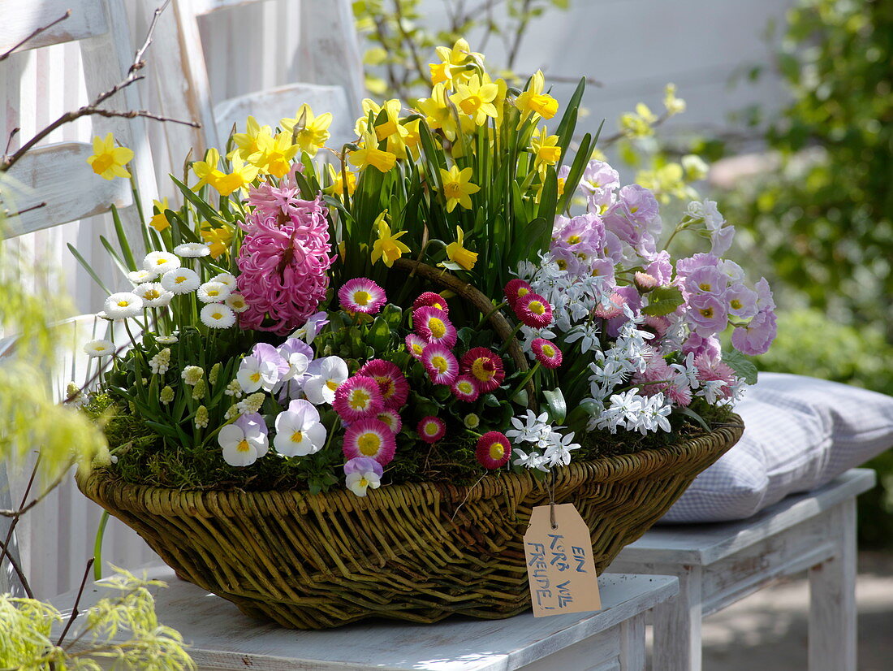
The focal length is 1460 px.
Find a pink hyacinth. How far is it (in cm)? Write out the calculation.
Position in the image: (283, 259)
Opposite edges: (278, 334), (285, 180)
Span in the image = sqrt((285 - 278)^2 + (334 - 180)^2) = 154 px
Physical span ≈ 12.8 cm
Depth = focal length * physical span / span in the image = 1460 * 12.8 / 154 = 121.4 cm
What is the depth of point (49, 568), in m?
1.60
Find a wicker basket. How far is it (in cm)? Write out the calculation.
Position in the image: (394, 538)
Opposite edges: (91, 498), (739, 435)
Span in the image = sqrt((739 - 91)^2 + (498 - 435)^2) = 651 px
Physical span ≈ 54.8 cm
Depth = focal length * physical span / span in the image = 1460 * 54.8 / 651 = 122.9 cm
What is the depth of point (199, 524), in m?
1.20
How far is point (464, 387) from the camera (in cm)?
119.1
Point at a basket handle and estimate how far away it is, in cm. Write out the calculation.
Position in the image: (481, 306)
Opposite edges: (407, 258), (537, 406)
Span in the image = sqrt((537 - 407)^2 + (406 - 258)^2) = 197 px
Physical span ≈ 17.1 cm
Depth = focal length * physical span / span in the image = 1460 * 17.1 / 197 = 126.7 cm
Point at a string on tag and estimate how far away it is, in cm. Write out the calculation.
Position in the image: (552, 499)
Opposite edges: (551, 471), (553, 530)
Span in the image = sqrt((553 - 551)^2 + (530 - 471)^2) = 59 px
Physical span ≈ 5.0 cm
Depth = focal length * physical span / span in the image = 1460 * 5.0 / 59 = 123.7 cm
